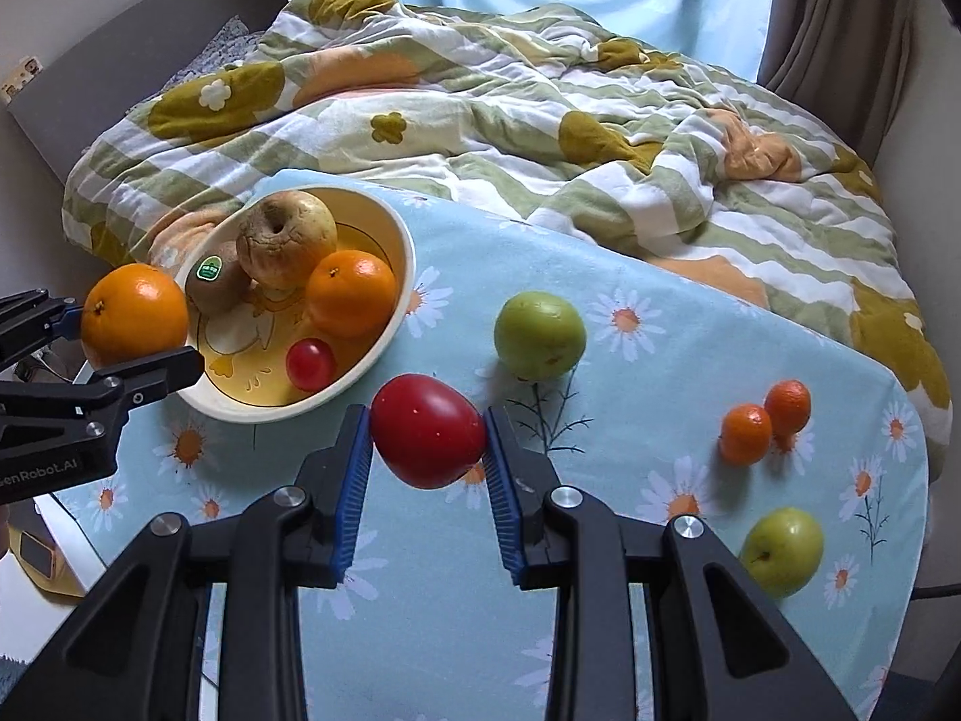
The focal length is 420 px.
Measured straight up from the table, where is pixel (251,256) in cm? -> 5.8
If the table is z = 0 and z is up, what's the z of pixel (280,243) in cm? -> 6.1
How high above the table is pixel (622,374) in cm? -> 0.0
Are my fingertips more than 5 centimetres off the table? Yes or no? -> yes
